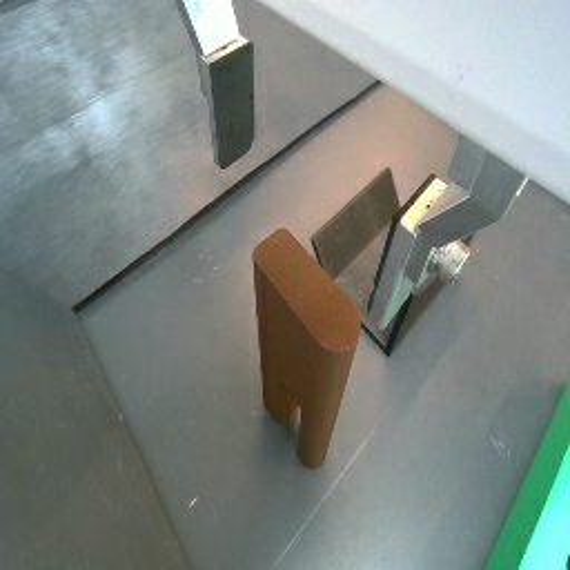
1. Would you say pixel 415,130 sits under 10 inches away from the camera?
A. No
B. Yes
A
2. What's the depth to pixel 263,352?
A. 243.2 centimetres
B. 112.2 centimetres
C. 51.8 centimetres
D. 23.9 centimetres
D
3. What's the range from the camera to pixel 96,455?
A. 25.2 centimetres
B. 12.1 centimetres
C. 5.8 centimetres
A
